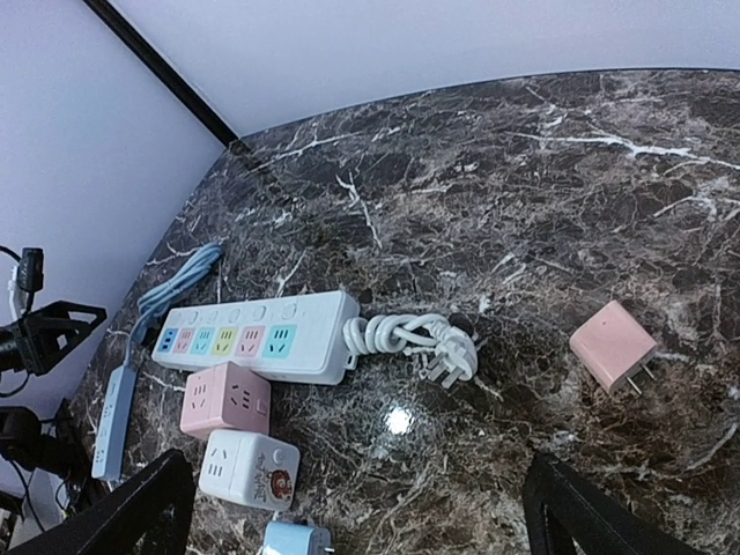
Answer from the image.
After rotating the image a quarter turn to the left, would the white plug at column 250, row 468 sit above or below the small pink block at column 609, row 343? below
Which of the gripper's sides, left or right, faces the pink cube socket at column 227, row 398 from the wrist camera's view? left
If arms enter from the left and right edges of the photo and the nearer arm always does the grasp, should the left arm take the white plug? yes
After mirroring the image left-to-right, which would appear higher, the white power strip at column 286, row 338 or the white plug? the white power strip
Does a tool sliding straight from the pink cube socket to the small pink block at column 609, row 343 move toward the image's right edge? yes
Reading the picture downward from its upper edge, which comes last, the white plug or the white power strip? the white plug
